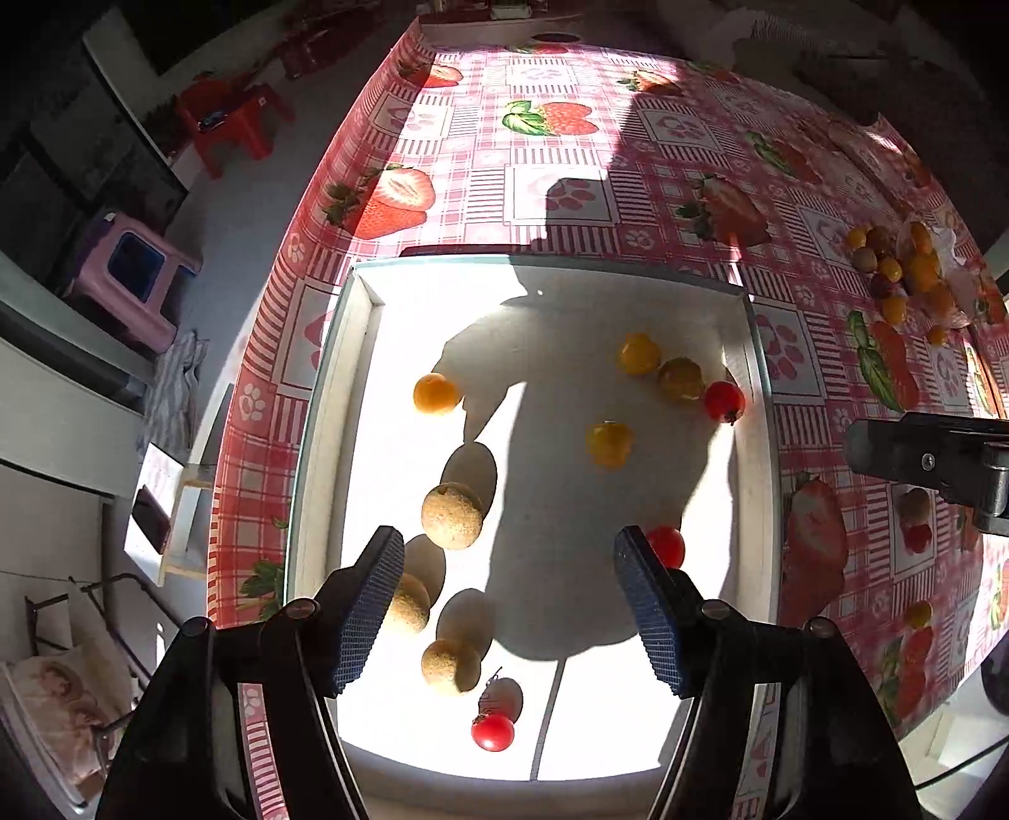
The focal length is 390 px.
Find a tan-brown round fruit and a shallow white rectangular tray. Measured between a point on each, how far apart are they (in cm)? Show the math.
Tan-brown round fruit: at (449, 511), depth ≈ 15.1 cm
Shallow white rectangular tray: at (530, 334), depth ≈ 19.6 cm
Difference in the image plane ≈ 8.8 cm
Depth difference = 19.6 - 15.1 = 4.5 cm
Straight-line distance = √(difference in the image plane² + depth difference²) = √(8.8² + 4.5²) = 9.9 cm
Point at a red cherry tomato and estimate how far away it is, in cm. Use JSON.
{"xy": [492, 733], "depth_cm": 12.9}
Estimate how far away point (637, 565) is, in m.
0.094
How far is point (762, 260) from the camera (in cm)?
21.1
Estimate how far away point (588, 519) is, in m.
0.169
